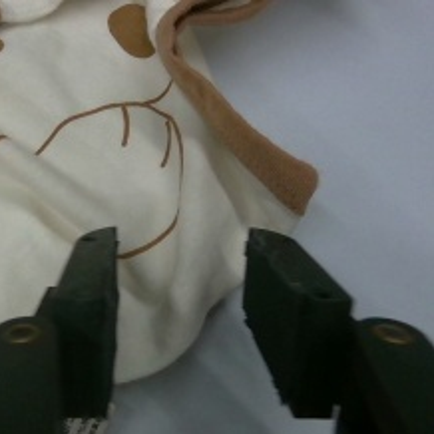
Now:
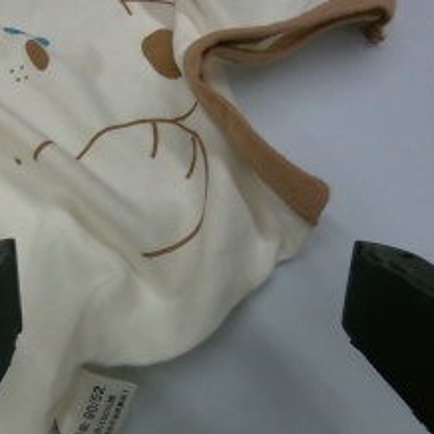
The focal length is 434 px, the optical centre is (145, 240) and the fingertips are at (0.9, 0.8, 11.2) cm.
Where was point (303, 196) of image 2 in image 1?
[289, 182]
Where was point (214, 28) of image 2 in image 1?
out of view
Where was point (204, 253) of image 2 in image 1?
[181, 252]
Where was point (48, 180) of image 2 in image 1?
[8, 177]
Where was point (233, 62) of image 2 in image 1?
[207, 26]
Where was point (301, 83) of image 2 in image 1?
[283, 51]
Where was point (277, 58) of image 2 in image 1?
[255, 15]
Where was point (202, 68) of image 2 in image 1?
[175, 41]
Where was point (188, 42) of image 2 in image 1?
[160, 13]
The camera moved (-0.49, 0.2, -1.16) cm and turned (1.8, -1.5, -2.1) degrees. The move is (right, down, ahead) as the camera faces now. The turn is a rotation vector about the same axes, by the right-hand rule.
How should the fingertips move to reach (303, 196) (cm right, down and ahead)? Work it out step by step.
Same point in image 1: (289, 182)
Lens distortion: small
Without the rotation = (289, 182) rotated by (-1.8, 1.5, 2.1) degrees = (303, 201)
Shift in y = 201 - 196 = 5 px, too small to triangulate
Depth by eye ≈ 11.4 cm
Right of the camera = (x - centre x) · depth / focal length = (303 - 145) · 11.4 / 434 = 4.2 cm
Down from the camera = (y - centre y) · depth / focal length = (196 - 240) · 11.4 / 434 = -1.2 cm
Offset = (right, down, depth) - fingertips = (4.2, -1.2, 11.4) - (0.9, 0.8, 11.2) = (3.3, -2.0, 0.2) cm
Would closing now pinch that exact spot? no
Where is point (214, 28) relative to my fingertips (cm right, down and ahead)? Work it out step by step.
Same point in image 1: out of view, so can't triangulate
Depth by eye ≈ 15.9 cm
Right of the camera = (x - centre x) · depth / focal length = (214 - 145) · 15.9 / 434 = 2.5 cm
Down from the camera = (y - centre y) · depth / focal length = (28 - 240) · 15.9 / 434 = -7.8 cm
Offset = (right, down, depth) - fingertips = (2.5, -7.8, 15.9) - (0.9, 0.8, 11.2) = (1.6, -8.6, 4.7) cm
Would closing now pinch that exact spot? no
